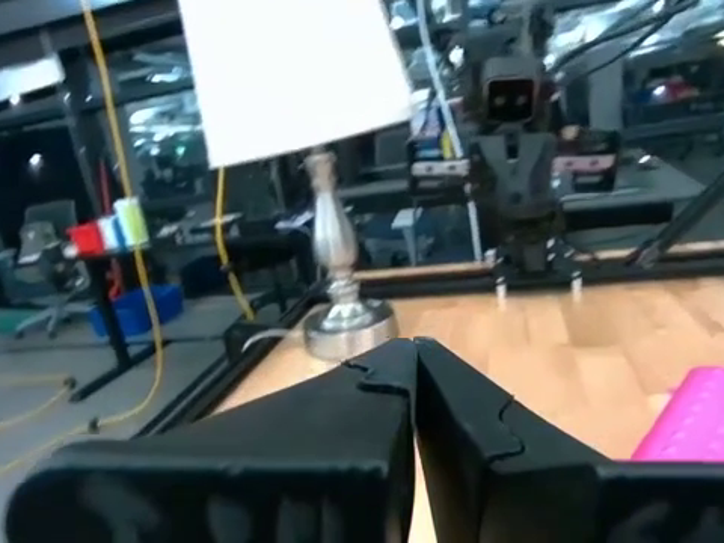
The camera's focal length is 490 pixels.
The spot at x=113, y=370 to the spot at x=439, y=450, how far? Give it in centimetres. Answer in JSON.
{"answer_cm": 355.0}
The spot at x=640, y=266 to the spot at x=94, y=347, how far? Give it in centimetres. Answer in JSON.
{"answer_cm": 394.7}
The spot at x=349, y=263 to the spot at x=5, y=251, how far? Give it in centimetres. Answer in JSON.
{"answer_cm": 496.5}
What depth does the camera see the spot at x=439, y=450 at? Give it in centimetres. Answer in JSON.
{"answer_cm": 8.5}
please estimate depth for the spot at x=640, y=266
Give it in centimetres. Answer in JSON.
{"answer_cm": 69.3}
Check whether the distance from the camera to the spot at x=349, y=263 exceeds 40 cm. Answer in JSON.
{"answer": true}
